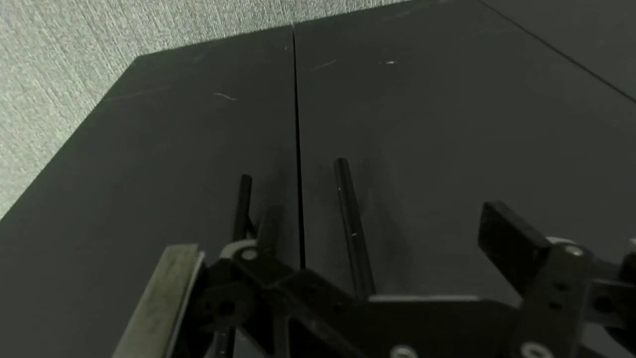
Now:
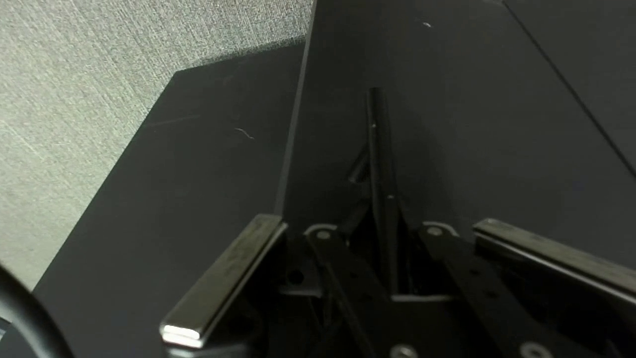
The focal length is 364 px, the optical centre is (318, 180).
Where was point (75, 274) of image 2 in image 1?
[30, 236]
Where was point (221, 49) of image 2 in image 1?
[187, 39]
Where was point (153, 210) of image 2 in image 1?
[127, 168]
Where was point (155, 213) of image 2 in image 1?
[130, 170]
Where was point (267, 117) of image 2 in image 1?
[249, 83]
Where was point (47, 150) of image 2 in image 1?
out of view
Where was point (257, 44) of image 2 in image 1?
[225, 35]
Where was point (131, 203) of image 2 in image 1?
[98, 164]
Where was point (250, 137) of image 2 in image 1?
[233, 99]
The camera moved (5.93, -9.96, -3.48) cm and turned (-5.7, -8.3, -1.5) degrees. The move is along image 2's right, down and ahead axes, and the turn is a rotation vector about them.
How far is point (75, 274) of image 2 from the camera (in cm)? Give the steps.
Match in image 1: (30, 236)
Lens distortion: small
With the camera's turn undone = (30, 236) rotated by (5.7, 8.3, 1.5) degrees = (109, 190)
Disparity in y = 190 - 274 = -84 px
Pixels from centre = 190 - 180 = 10 px
Depth = (focal length * move down - pixels from centre * move ahead) / disparity = (364 * (-9.96) - 10 * (-3.48)) / (-84) = (-3625.44 - (-34.8)) / (-84) = -3590.64 / (-84) = 42.7 cm
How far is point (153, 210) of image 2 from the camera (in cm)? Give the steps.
Match in image 1: (127, 168)
Lens distortion: small
With the camera's turn undone = (127, 168) rotated by (5.7, 8.3, 1.5) degrees = (189, 129)
Disparity in y = 129 - 210 = -81 px
Pixels from centre = 129 - 180 = -51 px
Depth = (focal length * move down - pixels from centre * move ahead) / disparity = (364 * (-9.96) - (-51) * (-3.48)) / (-81) = (-3625.44 - 177.48) / (-81) = -3802.92 / (-81) = 46.9 cm
